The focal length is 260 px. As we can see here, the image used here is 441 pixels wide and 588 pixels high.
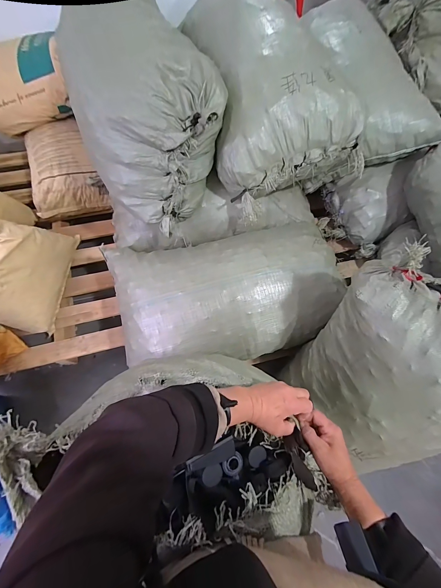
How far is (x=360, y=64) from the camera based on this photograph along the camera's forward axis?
0.95 metres

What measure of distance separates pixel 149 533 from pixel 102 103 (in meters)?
0.82

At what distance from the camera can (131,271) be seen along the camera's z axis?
34.15 inches

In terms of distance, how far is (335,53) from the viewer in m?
1.02

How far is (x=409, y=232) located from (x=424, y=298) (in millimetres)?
678

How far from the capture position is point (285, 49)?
2.360ft

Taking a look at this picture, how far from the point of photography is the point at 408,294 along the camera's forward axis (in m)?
0.52

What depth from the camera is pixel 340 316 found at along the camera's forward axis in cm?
66.8

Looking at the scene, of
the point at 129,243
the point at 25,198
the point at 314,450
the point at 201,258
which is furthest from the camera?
the point at 25,198

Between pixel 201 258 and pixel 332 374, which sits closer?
pixel 332 374

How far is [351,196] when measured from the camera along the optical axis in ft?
3.70

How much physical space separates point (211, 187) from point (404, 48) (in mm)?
967

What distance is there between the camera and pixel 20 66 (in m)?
1.09

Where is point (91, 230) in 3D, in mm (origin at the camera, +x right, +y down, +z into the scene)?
(-672, -332, 1378)

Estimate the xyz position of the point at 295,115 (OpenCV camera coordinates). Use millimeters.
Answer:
(217, -512, 729)

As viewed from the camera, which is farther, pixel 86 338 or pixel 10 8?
pixel 10 8

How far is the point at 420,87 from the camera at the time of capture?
0.96 m

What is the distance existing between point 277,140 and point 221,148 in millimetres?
173

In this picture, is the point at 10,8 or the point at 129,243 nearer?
the point at 129,243

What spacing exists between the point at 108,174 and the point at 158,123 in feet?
0.76

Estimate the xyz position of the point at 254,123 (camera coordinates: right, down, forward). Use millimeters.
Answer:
(100, -493, 740)

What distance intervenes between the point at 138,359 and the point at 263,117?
0.81m

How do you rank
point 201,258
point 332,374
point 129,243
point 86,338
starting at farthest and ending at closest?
1. point 86,338
2. point 129,243
3. point 201,258
4. point 332,374
